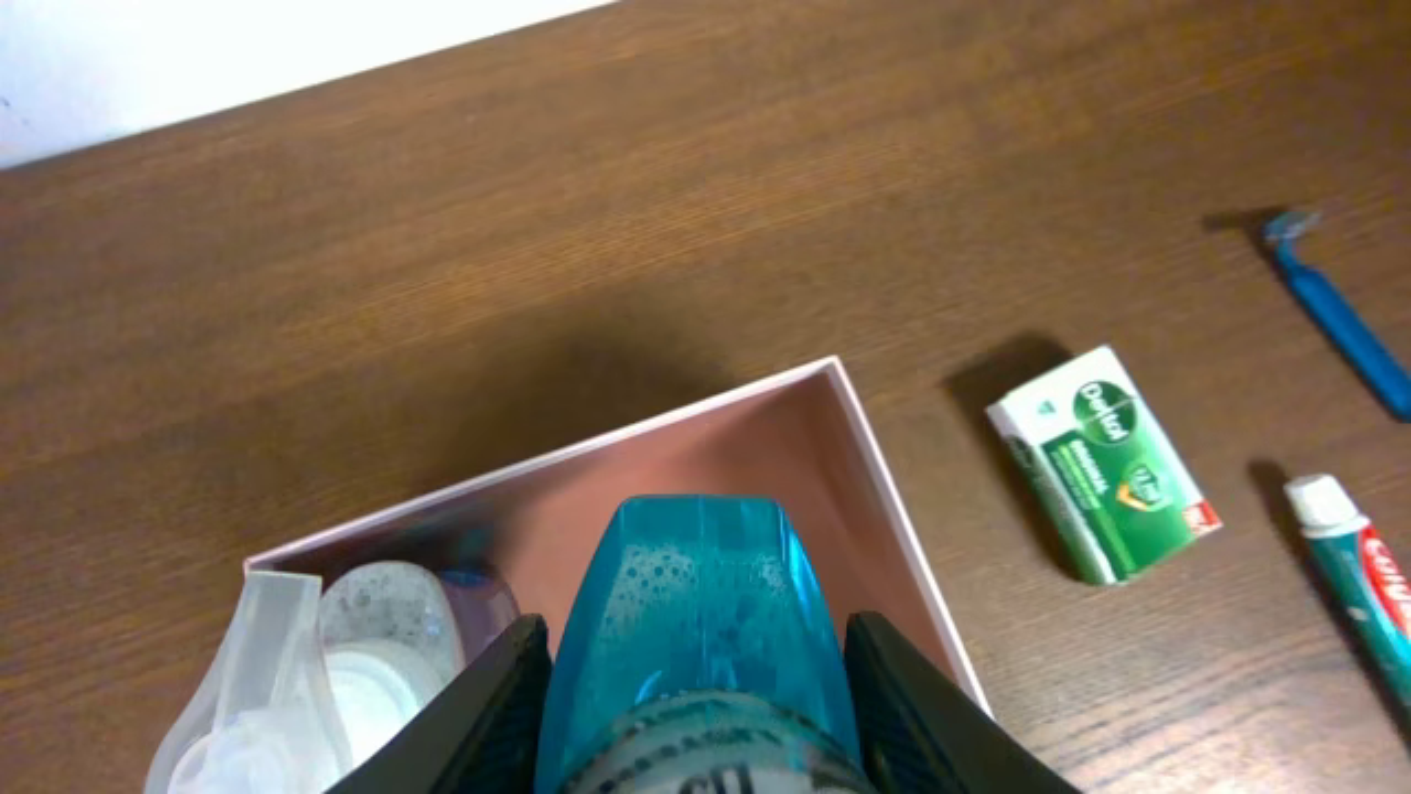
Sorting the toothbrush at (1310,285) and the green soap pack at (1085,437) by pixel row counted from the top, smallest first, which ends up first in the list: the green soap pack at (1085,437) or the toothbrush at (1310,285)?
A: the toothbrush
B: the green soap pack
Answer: A: the toothbrush
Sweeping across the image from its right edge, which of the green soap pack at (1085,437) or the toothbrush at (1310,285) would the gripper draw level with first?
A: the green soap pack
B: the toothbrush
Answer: B: the toothbrush
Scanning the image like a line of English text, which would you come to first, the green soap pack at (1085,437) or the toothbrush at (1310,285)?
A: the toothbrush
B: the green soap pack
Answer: B: the green soap pack
